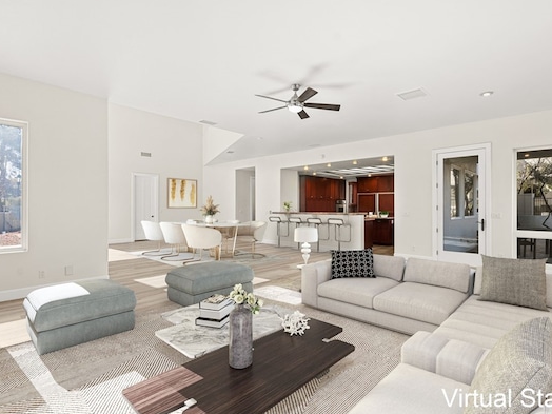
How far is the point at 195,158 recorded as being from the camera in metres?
11.8

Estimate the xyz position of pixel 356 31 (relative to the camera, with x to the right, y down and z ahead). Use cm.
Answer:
(76, -164, 286)

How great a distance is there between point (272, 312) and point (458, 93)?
3.96 meters

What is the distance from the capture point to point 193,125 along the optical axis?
11717 mm

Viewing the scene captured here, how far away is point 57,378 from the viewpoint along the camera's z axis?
90.8 inches

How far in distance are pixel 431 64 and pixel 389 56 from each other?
575 millimetres

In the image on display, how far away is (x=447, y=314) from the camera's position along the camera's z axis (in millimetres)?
2547

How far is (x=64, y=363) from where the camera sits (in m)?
2.51

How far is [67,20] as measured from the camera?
2896mm

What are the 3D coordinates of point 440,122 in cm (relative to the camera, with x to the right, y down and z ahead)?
(318, -162, 578)

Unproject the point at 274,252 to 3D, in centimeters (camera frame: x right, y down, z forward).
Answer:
(-2, 121, 834)

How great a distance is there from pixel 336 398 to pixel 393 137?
6186mm

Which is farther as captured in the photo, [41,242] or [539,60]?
[41,242]

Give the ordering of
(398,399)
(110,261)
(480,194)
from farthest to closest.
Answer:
1. (110,261)
2. (480,194)
3. (398,399)

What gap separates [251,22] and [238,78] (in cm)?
131

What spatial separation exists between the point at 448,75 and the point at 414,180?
316 cm

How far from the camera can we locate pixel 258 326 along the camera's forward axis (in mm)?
2485

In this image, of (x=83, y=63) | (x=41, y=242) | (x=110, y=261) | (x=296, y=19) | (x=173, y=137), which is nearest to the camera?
(x=296, y=19)

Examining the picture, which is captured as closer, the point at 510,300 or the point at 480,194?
the point at 510,300

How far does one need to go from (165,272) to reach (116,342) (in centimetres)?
298

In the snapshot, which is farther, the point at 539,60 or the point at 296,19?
the point at 539,60

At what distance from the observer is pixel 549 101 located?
448 cm

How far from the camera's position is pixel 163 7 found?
267 cm
